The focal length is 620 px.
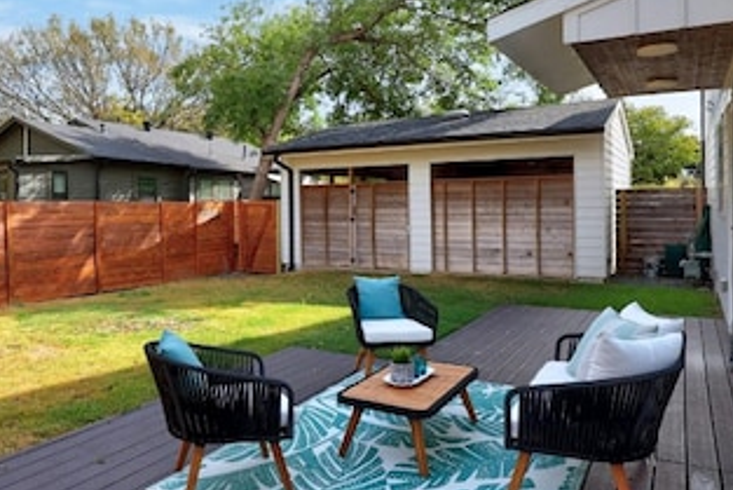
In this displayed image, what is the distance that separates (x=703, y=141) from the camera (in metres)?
15.3

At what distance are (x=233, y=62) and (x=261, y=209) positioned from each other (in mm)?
6894

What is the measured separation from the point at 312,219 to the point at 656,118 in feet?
65.1

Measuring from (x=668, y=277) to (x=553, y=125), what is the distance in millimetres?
3696

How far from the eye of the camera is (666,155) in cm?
2679

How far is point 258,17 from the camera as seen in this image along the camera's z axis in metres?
19.0

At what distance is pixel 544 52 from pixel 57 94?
1085 inches

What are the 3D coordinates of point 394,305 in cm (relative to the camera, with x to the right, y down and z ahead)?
(19, 53, 574)

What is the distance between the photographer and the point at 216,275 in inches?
533

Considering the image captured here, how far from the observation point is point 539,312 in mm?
8928

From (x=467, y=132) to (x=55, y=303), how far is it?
820cm

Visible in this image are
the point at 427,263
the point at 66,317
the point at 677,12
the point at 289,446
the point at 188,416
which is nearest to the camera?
the point at 188,416

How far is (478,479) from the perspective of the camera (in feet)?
11.9

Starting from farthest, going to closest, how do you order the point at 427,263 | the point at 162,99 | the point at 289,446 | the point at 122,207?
the point at 162,99 → the point at 427,263 → the point at 122,207 → the point at 289,446

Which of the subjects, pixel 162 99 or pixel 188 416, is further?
pixel 162 99

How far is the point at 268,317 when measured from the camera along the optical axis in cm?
850

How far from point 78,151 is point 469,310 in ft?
43.5

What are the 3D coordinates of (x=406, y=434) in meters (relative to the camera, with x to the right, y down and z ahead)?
(0.21, 1.21, 4.20)

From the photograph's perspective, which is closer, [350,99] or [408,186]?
[408,186]

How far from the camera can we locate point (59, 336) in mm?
7021

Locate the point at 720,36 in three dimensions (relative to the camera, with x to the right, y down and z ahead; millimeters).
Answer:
(2835, -1756, 5727)

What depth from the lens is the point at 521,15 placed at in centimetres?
583

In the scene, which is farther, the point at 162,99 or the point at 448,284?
the point at 162,99
